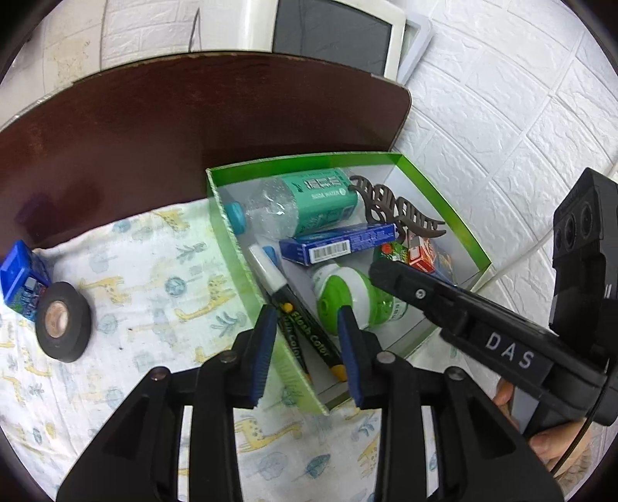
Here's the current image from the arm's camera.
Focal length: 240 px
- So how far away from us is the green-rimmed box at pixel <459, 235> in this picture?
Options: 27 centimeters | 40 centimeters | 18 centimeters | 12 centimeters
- 27 centimeters
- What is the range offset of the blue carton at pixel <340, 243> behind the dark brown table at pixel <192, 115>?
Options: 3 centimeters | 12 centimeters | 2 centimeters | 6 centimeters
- 6 centimeters
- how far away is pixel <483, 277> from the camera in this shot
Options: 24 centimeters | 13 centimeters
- 24 centimeters
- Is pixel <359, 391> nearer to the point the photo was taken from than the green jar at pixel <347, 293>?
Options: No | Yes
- Yes
